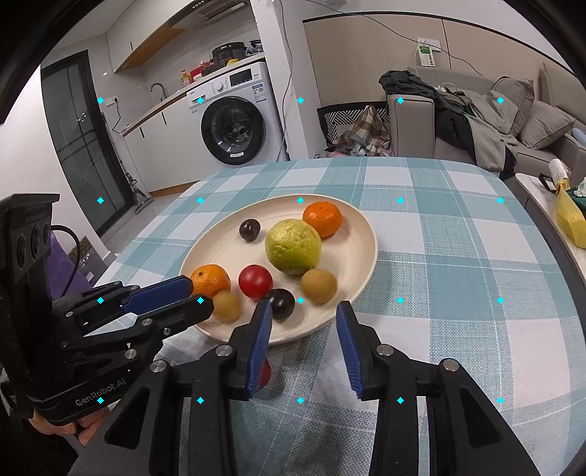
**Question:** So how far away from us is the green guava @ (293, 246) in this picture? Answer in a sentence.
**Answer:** The estimated depth of the green guava @ (293, 246) from the camera is 17.4 cm.

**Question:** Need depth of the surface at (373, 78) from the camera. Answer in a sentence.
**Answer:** The estimated depth of the surface at (373, 78) from the camera is 122.1 cm.

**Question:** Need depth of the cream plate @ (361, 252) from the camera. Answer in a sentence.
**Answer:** In this image, the depth of the cream plate @ (361, 252) is roughly 19.9 cm.

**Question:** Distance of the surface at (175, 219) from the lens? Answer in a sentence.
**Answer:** The distance from the camera to the surface at (175, 219) is 37.8 cm.

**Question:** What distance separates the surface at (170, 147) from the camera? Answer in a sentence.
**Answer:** The picture puts the surface at (170, 147) at a depth of 154.0 cm.

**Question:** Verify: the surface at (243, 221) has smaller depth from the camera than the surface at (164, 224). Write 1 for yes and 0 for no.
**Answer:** 1

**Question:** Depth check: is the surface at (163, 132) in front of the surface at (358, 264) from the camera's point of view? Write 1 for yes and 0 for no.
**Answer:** 0

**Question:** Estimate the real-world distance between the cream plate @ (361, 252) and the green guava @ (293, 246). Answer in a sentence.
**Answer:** The distance separating the cream plate @ (361, 252) and the green guava @ (293, 246) is roughly 6.5 cm.

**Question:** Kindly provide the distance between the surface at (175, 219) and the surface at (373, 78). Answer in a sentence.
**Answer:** From the surface at (175, 219) to the surface at (373, 78) it is 166.4 cm.

